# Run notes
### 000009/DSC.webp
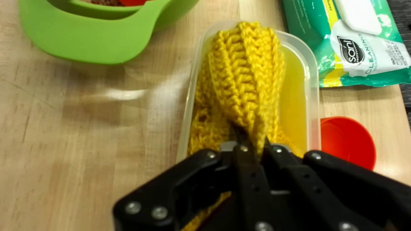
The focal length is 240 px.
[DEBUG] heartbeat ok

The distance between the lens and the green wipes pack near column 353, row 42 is 26.4 cm.
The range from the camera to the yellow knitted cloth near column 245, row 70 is 14.9 cm.
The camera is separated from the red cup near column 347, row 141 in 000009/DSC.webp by 24.8 cm.
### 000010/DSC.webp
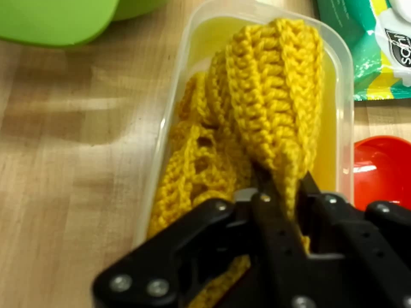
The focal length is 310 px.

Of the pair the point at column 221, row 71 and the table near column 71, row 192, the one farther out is the table near column 71, row 192.
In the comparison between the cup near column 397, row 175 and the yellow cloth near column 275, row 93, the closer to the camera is the yellow cloth.
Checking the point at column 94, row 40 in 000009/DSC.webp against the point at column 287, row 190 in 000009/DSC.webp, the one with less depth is the point at column 287, row 190 in 000009/DSC.webp.
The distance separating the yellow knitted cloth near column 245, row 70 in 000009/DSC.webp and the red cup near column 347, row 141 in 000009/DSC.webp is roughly 16.7 cm.
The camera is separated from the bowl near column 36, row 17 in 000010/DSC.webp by 16.3 cm.
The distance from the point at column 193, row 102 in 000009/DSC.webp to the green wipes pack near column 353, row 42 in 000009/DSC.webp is 20.8 cm.
